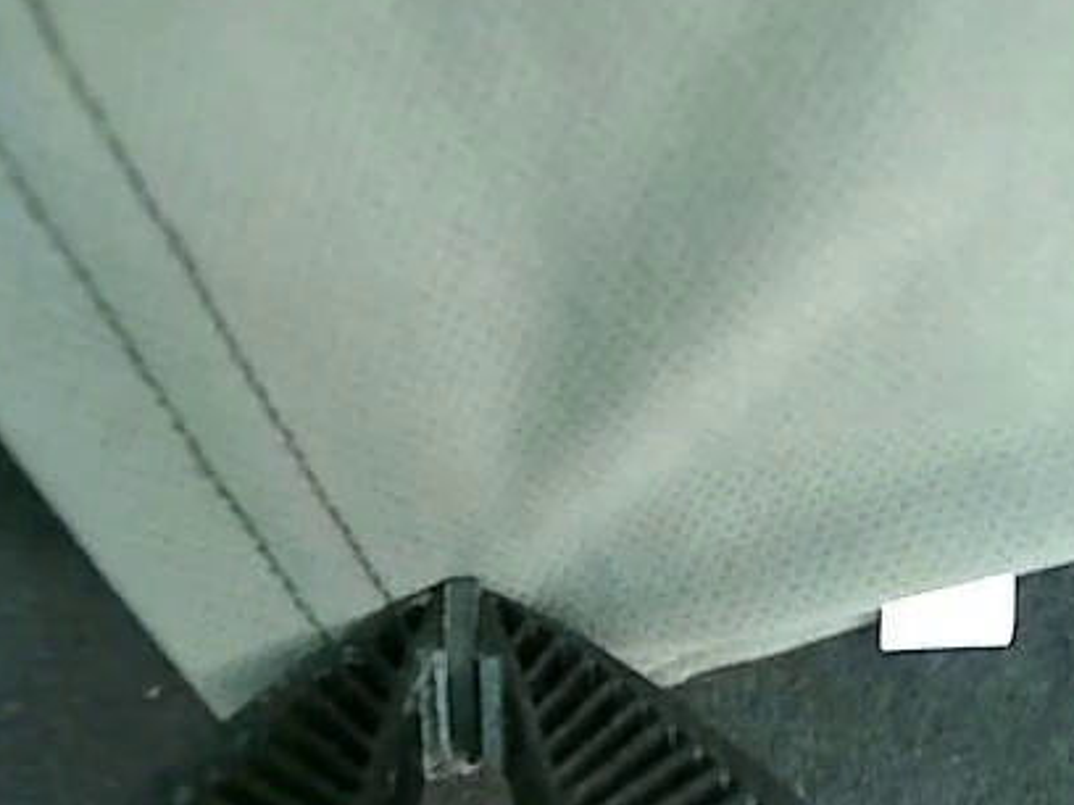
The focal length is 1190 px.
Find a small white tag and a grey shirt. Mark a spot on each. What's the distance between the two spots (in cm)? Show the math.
Small white tag: at (948, 614), depth ≈ 16.1 cm
Grey shirt: at (662, 235), depth ≈ 14.3 cm
Difference in the image plane ≈ 6.2 cm
Depth difference = 16.1 - 14.3 = 1.8 cm
Total distance = √(difference in the image plane² + depth difference²) = √(6.2² + 1.8²) = 6.5 cm
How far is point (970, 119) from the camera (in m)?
0.143
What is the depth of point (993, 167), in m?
0.147
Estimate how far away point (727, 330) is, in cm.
14.7
